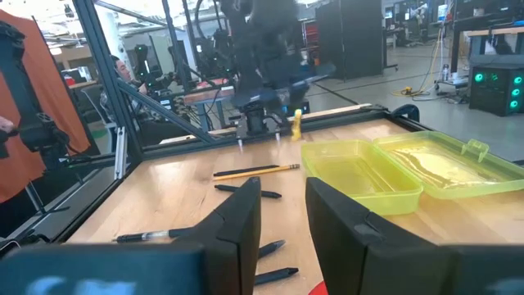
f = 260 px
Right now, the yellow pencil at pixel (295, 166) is 44.7 cm from the gripper tips.
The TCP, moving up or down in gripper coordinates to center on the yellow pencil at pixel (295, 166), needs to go 17.7 cm down.
